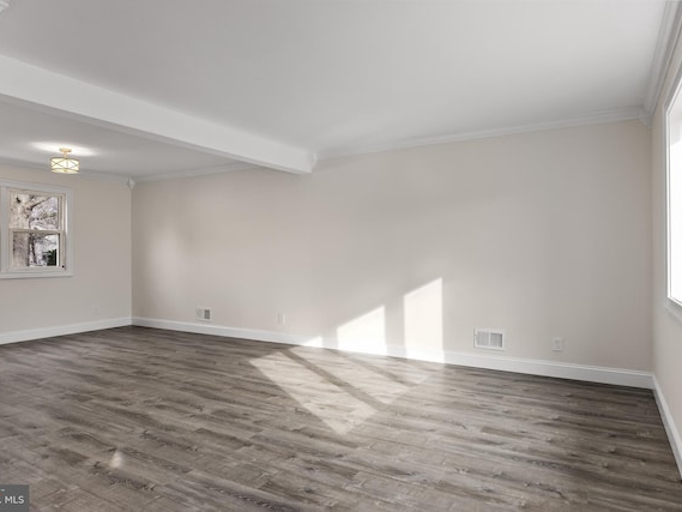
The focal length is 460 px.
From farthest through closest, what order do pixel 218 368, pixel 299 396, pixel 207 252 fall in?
pixel 207 252, pixel 218 368, pixel 299 396

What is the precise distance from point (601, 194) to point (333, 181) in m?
2.99

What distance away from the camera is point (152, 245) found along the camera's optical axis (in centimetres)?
768

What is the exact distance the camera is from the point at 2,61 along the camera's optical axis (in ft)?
9.93

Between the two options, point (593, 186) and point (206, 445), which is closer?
point (206, 445)

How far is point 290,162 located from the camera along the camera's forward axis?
5.76 meters

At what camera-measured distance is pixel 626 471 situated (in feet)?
8.64

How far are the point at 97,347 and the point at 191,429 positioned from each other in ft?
11.8

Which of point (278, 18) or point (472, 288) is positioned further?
point (472, 288)

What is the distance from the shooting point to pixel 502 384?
4.37m

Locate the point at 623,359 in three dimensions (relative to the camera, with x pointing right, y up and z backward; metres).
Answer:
(2.60, -0.95, -4.33)

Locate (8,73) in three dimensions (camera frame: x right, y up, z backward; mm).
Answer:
(-2242, 1230, -3068)

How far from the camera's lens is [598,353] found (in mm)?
4426

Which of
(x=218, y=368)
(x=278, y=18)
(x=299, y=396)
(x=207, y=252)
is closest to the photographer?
(x=278, y=18)

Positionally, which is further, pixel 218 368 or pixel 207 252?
pixel 207 252

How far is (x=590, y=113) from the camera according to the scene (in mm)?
4372

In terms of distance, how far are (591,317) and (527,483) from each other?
248cm

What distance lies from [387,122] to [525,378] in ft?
9.41

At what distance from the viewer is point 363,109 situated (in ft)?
13.9

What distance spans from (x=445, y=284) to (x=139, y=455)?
348cm

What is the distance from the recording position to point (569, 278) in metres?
4.55

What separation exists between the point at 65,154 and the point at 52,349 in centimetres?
251

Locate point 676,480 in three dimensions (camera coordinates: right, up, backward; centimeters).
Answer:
(179, -120, -252)
